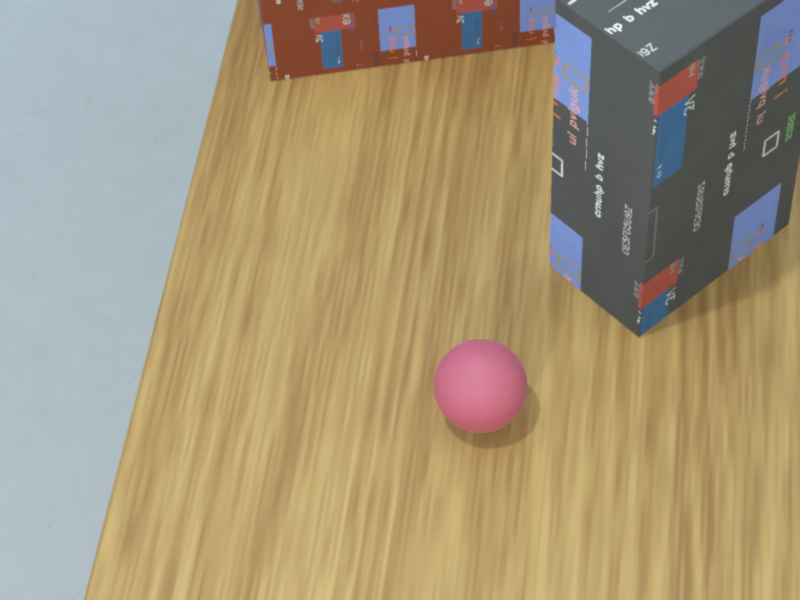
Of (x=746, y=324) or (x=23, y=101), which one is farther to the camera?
(x=23, y=101)

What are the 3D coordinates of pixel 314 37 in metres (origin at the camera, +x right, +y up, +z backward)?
(-0.042, 0.128, -0.983)

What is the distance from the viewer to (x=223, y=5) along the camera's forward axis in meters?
2.030

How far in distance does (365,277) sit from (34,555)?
0.787 meters

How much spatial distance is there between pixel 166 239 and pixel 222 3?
1.041 feet

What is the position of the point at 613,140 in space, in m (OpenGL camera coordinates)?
(0.087, 0.065, -0.816)

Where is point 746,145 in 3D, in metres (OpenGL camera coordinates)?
(0.146, 0.065, -0.850)

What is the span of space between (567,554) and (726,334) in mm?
136

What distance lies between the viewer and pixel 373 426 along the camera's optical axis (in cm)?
86.5

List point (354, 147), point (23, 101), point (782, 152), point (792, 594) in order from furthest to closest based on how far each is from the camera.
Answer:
1. point (23, 101)
2. point (354, 147)
3. point (782, 152)
4. point (792, 594)

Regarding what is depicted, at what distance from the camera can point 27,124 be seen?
6.345ft

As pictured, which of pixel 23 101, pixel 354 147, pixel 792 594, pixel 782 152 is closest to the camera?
pixel 792 594

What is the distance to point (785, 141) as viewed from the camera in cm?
87.4

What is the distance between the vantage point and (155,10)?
2030 mm

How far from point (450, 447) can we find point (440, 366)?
3.7 centimetres

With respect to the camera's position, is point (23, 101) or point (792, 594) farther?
point (23, 101)

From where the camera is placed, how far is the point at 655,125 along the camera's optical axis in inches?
30.96

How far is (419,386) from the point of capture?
87.8cm

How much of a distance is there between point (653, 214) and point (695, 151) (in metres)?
0.031

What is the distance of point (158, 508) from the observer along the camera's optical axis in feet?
2.764

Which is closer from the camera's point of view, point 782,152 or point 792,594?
point 792,594

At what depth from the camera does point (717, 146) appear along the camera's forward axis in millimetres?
832

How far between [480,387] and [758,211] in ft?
0.529
